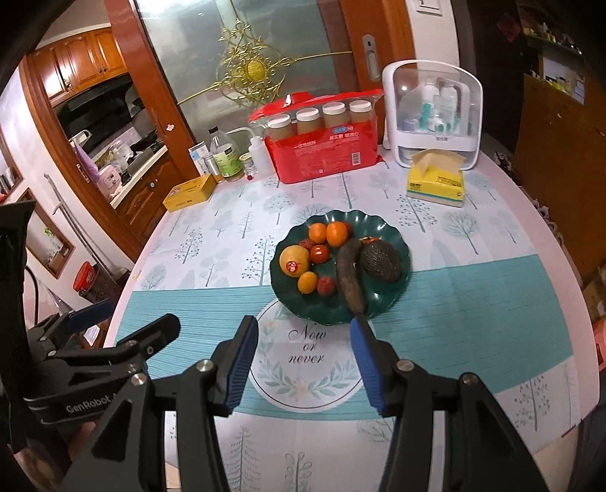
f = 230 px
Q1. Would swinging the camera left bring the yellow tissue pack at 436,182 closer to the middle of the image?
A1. no

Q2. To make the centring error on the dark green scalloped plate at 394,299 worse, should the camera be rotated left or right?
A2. left

